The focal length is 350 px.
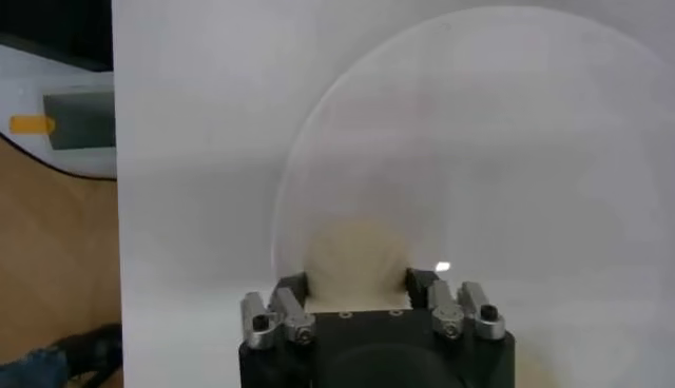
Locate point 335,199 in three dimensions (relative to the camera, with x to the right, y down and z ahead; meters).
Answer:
(-0.003, -0.001, 0.240)

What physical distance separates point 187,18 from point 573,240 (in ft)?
1.052

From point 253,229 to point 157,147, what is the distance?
0.301 ft

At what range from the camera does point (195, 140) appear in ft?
0.821

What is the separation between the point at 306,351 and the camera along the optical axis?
5.56 inches

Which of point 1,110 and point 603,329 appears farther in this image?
point 1,110

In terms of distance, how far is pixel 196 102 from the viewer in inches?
9.87

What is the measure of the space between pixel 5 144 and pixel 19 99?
0.330m

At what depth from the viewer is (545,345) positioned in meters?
0.244

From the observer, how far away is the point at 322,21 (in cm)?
25.2

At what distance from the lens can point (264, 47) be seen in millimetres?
252

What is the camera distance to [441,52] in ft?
0.767

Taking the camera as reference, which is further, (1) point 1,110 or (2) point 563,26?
(1) point 1,110

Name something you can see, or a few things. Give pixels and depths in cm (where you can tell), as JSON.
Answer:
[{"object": "plate", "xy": [506, 137], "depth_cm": 24.3}, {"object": "bun", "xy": [353, 258]}]

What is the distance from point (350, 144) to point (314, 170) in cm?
3.0

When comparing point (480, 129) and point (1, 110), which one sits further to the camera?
point (1, 110)

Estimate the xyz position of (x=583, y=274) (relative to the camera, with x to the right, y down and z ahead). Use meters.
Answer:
(0.172, 0.052, 0.244)

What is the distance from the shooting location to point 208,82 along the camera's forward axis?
0.823 feet
